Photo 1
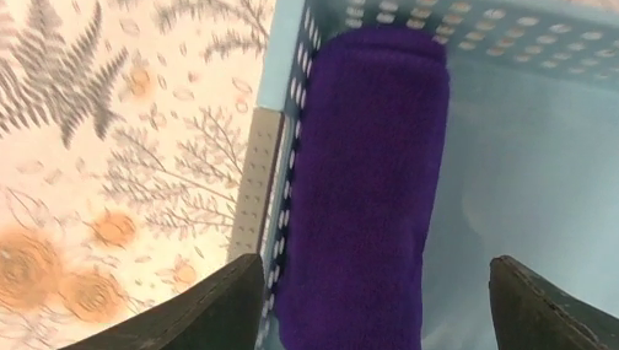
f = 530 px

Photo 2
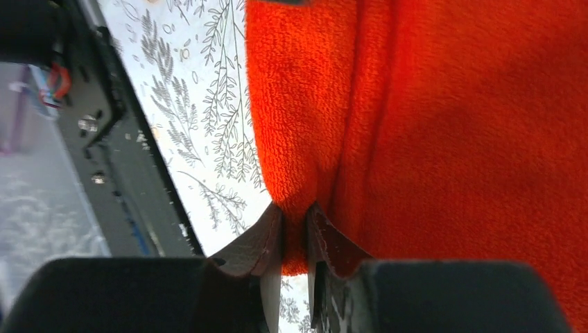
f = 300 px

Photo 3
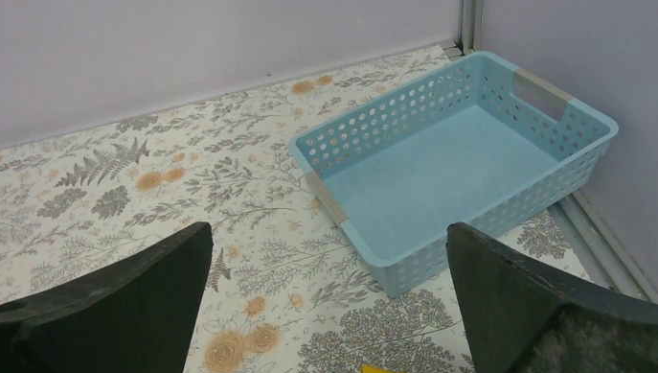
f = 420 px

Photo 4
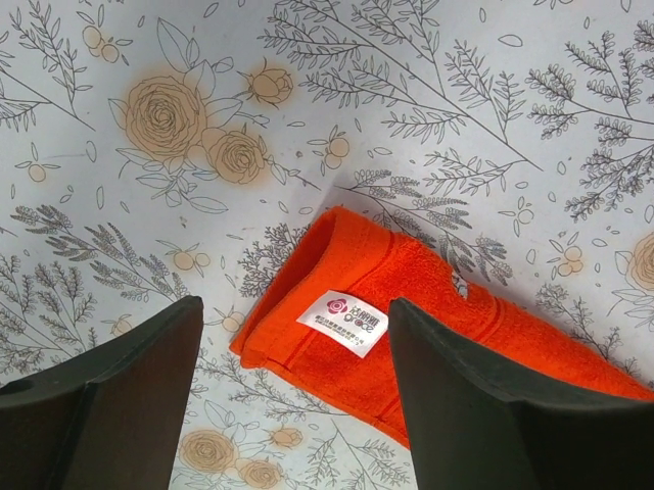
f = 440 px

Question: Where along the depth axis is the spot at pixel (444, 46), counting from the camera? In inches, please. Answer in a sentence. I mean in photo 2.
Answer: The distance between the lens and the spot at pixel (444, 46) is 4.2 inches.

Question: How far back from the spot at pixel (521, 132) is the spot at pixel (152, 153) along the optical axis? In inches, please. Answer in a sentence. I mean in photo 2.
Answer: The additional distance from the camera to the spot at pixel (152, 153), beyond the spot at pixel (521, 132), is 5.0 inches.

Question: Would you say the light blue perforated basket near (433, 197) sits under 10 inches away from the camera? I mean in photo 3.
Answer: No

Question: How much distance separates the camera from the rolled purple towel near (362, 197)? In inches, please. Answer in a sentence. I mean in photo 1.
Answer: The camera depth at the rolled purple towel near (362, 197) is 8.9 inches.

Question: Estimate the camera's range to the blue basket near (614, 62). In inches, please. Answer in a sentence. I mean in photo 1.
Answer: The camera's distance to the blue basket near (614, 62) comes out to 9.5 inches.

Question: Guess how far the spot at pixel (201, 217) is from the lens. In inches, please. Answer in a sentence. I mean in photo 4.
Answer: The spot at pixel (201, 217) lies at roughly 9.3 inches from the camera.

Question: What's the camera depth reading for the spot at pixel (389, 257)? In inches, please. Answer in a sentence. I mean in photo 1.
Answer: The spot at pixel (389, 257) has a depth from the camera of 9.0 inches.

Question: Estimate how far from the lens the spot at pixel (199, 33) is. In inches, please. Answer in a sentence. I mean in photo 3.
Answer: The z-distance from the camera to the spot at pixel (199, 33) is 26.8 inches.

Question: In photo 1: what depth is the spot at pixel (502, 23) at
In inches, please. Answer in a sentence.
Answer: The camera sees the spot at pixel (502, 23) at a depth of 9.0 inches.

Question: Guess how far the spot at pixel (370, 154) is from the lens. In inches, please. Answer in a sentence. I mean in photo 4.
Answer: In camera coordinates, the spot at pixel (370, 154) has a depth of 8.9 inches.

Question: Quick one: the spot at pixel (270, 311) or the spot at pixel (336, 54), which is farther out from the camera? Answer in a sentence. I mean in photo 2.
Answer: Looking at the spot at pixel (336, 54) and the spot at pixel (270, 311), the one further back is the spot at pixel (336, 54).

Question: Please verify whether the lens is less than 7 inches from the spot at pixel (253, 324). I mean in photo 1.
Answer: Yes

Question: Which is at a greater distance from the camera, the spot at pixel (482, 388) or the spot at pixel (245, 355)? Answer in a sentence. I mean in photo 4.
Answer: Of the two, the spot at pixel (482, 388) and the spot at pixel (245, 355), the farther is the spot at pixel (245, 355).

